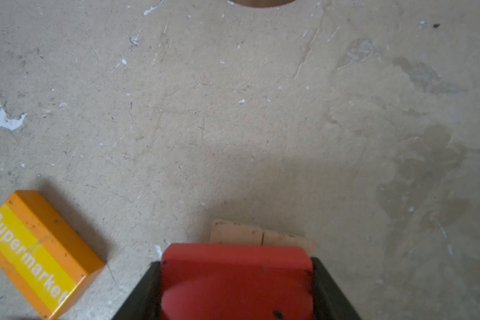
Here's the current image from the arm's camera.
whats the distance gripper tips -> the orange Supermarket block seen at (x=32, y=244)
I need it in cm. Just the number. 9.8
How far is the red block seen at (x=233, y=291) from the end effector fingertips? I need it in cm. Just the number. 1.0
